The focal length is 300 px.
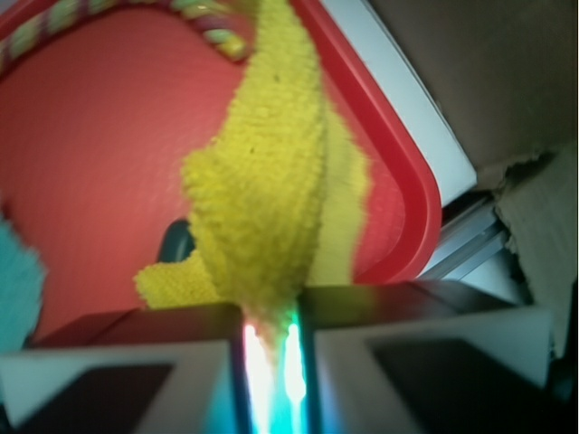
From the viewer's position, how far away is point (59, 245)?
18.0 cm

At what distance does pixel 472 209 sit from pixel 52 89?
0.294 meters

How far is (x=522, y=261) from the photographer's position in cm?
20.0

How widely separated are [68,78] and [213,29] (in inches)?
3.90

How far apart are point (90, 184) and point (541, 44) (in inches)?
10.33

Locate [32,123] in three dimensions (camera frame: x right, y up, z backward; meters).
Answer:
(-0.156, 0.063, -0.179)

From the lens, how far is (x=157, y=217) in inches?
7.31

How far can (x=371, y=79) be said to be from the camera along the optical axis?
18.4cm

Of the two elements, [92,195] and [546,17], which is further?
[92,195]

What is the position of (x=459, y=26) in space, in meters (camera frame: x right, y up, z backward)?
(0.108, 0.115, -0.162)

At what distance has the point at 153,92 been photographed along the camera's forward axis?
0.608 ft

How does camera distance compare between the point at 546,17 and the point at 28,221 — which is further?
the point at 28,221

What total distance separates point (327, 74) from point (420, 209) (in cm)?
10.7

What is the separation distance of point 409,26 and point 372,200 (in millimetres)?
119

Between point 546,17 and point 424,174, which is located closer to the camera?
point 546,17

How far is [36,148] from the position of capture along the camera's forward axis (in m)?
0.179

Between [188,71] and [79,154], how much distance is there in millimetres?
87

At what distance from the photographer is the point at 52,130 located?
0.590 ft

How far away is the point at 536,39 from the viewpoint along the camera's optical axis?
0.427ft

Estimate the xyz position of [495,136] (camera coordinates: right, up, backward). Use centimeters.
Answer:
(14.3, 5.5, -18.4)

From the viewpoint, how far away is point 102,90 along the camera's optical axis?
18.3 cm
